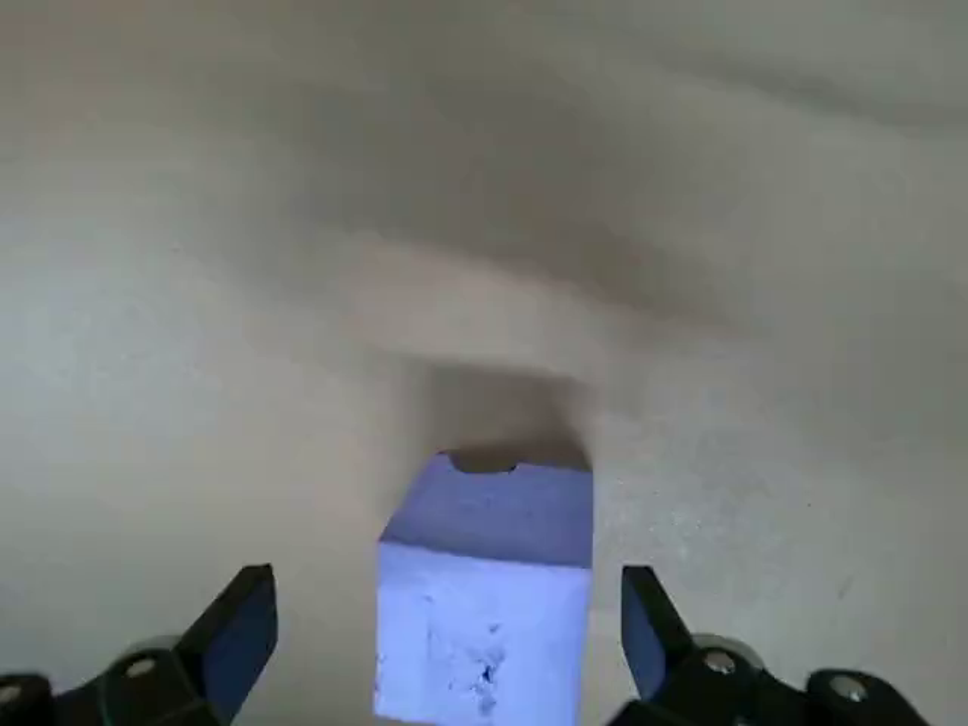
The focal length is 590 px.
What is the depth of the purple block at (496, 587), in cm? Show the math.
Physical size: about 5.3 cm
Opposite edges: (376, 584), (588, 590)
Apparent size = sqrt((588 - 376)^2 + (590 - 584)^2) = 212 px
Distance from the camera = focal length * physical size / apparent size = 590 * 5.3 / 212 = 14.8 cm
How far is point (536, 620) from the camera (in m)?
0.143
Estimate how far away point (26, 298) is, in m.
0.221
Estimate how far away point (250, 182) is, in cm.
19.6
